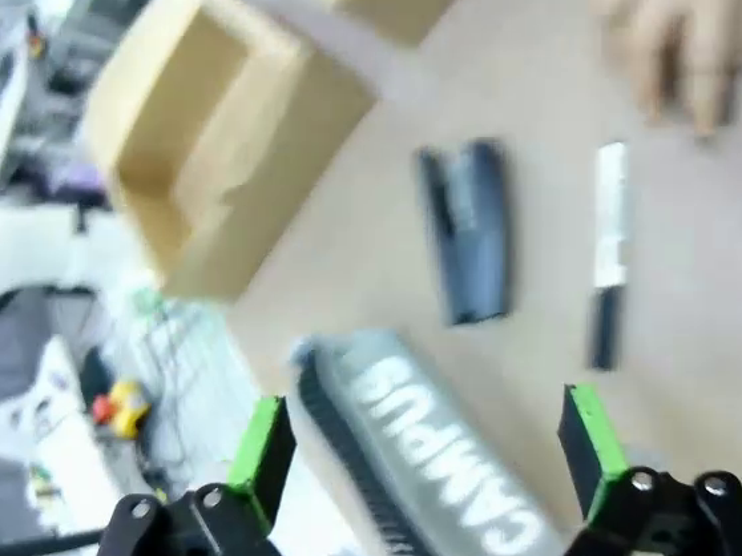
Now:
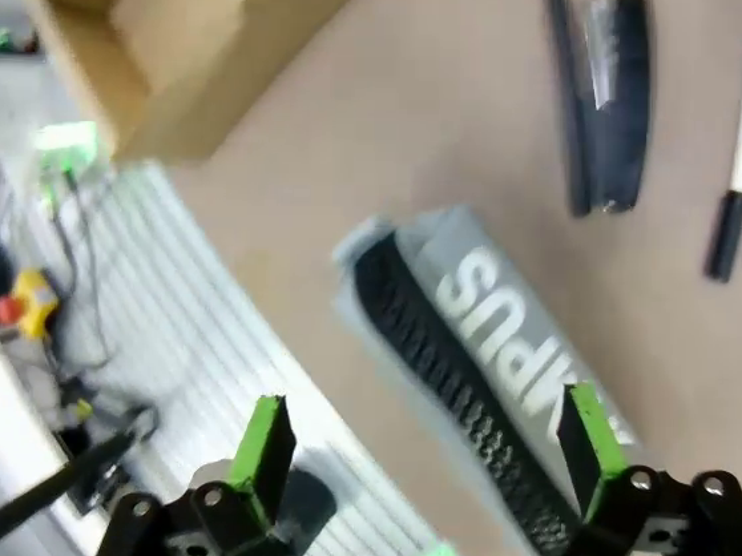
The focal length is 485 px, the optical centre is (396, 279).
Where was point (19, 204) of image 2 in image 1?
[121, 329]
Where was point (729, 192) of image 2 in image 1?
[597, 290]
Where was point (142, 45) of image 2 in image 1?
[197, 212]
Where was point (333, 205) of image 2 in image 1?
[314, 331]
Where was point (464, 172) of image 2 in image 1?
[394, 302]
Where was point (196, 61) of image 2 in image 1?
[209, 232]
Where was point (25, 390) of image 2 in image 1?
[115, 475]
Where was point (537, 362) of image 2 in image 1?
[439, 442]
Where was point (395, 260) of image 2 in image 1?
[319, 363]
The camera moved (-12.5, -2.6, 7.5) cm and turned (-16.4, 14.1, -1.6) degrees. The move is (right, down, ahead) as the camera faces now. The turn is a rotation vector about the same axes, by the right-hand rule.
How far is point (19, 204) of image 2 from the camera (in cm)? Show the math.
Same point in image 1: (121, 329)
Lens distortion: too large to triangulate
Depth by eye ≈ 61.0 cm
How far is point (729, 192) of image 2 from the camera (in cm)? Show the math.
Same point in image 1: (597, 290)
Lens distortion: too large to triangulate
Depth by eye ≈ 21.4 cm
